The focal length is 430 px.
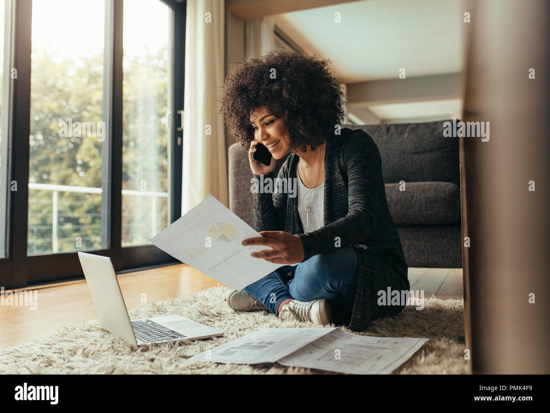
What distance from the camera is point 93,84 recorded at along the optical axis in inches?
140

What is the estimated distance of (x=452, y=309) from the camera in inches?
54.7

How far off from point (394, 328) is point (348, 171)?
1.41 ft

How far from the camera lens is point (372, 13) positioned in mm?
4379

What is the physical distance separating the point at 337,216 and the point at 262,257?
37 cm

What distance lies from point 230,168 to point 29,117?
102 cm

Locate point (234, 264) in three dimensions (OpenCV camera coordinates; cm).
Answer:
(-9, 12, 93)

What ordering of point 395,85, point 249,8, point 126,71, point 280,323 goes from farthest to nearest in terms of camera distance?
1. point 395,85
2. point 249,8
3. point 126,71
4. point 280,323

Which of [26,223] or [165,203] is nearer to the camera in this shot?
[26,223]

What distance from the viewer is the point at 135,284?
2.15 m

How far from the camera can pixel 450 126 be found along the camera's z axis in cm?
225

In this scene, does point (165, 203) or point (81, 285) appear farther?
point (165, 203)

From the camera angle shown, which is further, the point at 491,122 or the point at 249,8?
the point at 249,8

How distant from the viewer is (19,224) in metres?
2.08

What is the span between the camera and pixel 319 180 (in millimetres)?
1287

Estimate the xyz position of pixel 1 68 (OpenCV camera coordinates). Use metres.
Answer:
(-1.37, -0.69, 2.16)

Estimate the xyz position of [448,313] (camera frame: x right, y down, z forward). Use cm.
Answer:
(54, 33, 135)

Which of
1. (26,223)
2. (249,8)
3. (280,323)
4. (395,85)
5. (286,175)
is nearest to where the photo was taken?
(280,323)

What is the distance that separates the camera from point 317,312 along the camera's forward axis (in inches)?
43.4

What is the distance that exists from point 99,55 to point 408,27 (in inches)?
128

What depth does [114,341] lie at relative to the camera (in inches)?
38.8
